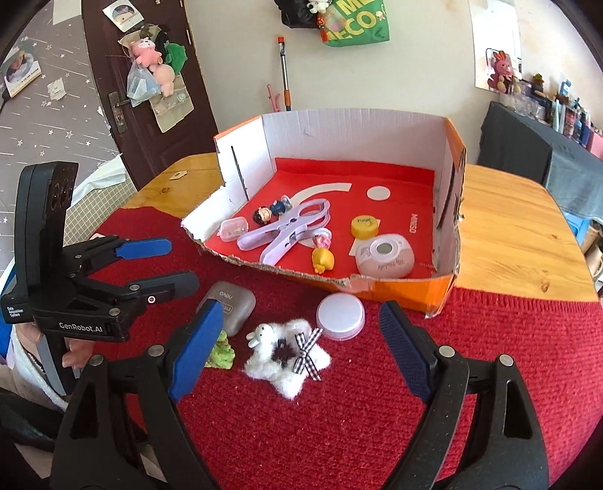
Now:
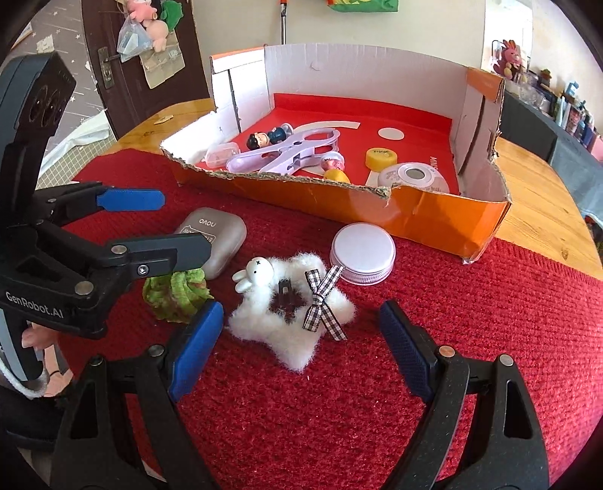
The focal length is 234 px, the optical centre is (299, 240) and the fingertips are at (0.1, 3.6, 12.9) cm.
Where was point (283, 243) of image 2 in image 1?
[282, 309]
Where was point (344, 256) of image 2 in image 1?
[324, 320]
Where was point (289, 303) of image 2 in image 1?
[284, 355]
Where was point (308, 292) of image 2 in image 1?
[297, 348]
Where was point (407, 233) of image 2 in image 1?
[375, 298]
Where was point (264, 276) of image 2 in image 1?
[266, 338]
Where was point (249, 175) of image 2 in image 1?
[253, 265]
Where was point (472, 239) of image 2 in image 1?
[427, 302]
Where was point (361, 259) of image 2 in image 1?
[337, 322]
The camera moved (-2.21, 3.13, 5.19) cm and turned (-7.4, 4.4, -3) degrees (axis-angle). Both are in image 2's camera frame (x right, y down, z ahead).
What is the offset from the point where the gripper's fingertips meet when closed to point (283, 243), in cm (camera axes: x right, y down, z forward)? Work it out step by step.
In image 1: (282, 309)
Lens distortion: too large to triangulate
Depth ≈ 15.4 cm
Right of the camera = (x − centre x) × depth ÷ focal length = (283 − 299) × 15.4 ÷ 234 = -1.1 cm
Down from the camera = (y − centre y) × depth ÷ focal length = (243 − 240) × 15.4 ÷ 234 = 0.2 cm
From the fingertips = (right, down, depth) − fingertips = (-1.1, 0.2, 15.4) − (0.1, 3.6, 12.9) = (-1.2, -3.4, 2.5) cm
Between the fingers? no
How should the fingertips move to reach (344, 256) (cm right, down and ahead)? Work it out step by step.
In image 1: (324, 320)
Lens distortion: small
Corrected for the turn = (324, 320) rotated by (7.4, -4.4, 3) degrees = (302, 288)
Disparity in x = 302 − 344 = -42 px
Pixels from centre = 302 − 299 = 3 px
Depth = (focal length × move right − pixels from centre × move ahead) ÷ disparity = (234 × (-2.21) − 3 × 5.19) ÷ (-42) = (-517.14 − 15.57) ÷ (-42) = -532.71 ÷ (-42) = 12.7 cm
Right of the camera = (x − centre x) × depth ÷ focal length = (344 − 299) × 12.7 ÷ 234 = 2.4 cm
Down from the camera = (y − centre y) × depth ÷ focal length = (256 − 240) × 12.7 ÷ 234 = 0.9 cm
From the fingertips = (right, down, depth) − fingertips = (2.4, 0.9, 12.7) − (0.1, 3.6, 12.9) = (2.3, -2.7, -0.2) cm
Between the fingers? no
